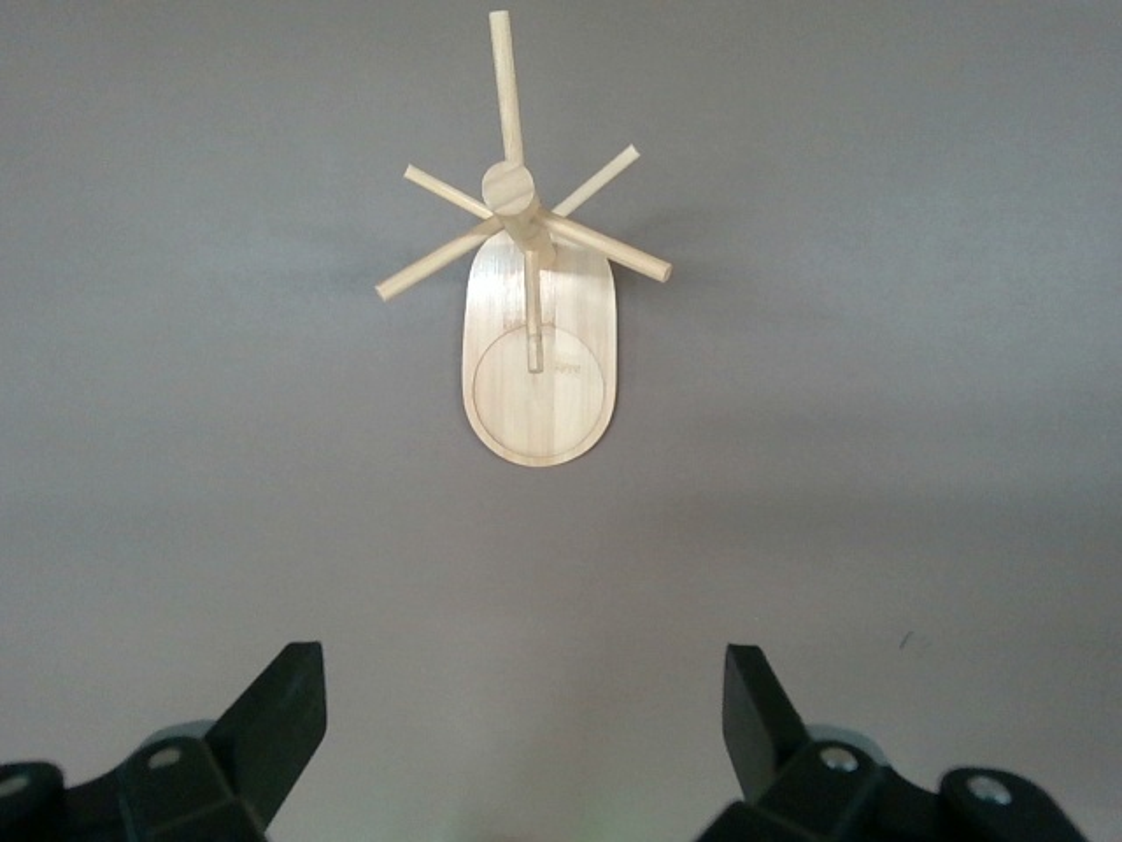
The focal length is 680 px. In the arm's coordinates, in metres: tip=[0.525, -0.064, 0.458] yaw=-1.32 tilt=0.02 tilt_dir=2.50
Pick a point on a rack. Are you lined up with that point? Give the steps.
Rack: pixel (532, 290)
Where the gripper would land: (565, 446)
Offset right in the image: about -0.016 m
Offset up in the image: about 0.124 m
Image right, in the arm's axes = (cos(yaw), sin(yaw)) = (cos(-1.32), sin(-1.32)) = (0.248, -0.969)
Image up, in the arm's axes = (-sin(yaw), cos(yaw)) = (0.969, 0.248)
Move = offset right * image right + offset up * image up = -0.016 * (0.248, -0.969) + 0.124 * (0.969, 0.248) = (0.116, 0.046) m
Goal = tip + move = (0.525, -0.064) + (0.116, 0.046) = (0.641, -0.018) m
Distance to move = sqrt(0.116^2 + 0.046^2) = 0.125 m
Lined up (within 0.02 m)? 0.125 >= 0.02, so no
